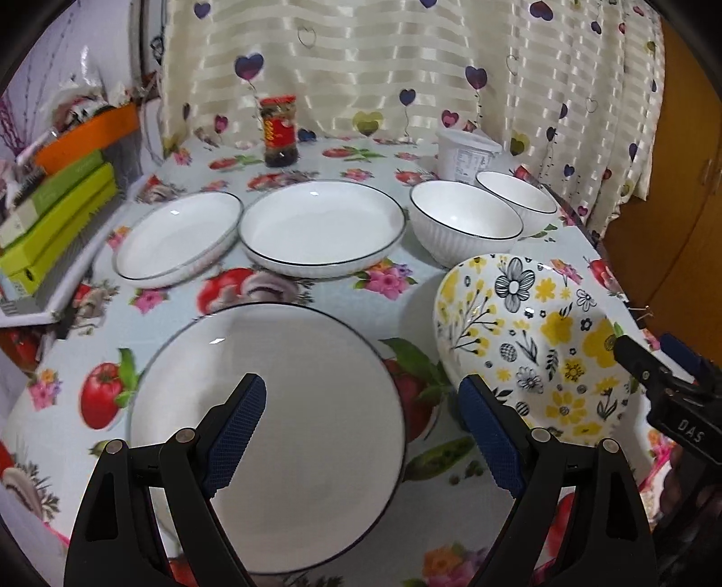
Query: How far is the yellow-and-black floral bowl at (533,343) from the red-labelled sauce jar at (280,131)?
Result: About 476 millimeters.
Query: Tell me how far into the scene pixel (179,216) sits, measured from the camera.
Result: 304 millimeters, roughly.
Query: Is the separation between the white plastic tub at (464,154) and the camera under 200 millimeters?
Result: no
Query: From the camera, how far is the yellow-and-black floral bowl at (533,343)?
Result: I'd say 202 millimeters.
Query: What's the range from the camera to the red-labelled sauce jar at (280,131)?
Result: Approximately 397 millimeters.
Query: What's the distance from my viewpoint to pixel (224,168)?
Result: 460 millimeters, roughly.
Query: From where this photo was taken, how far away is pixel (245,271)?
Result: Looks like 257 millimeters.
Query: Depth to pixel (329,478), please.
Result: Maybe 137 millimeters.
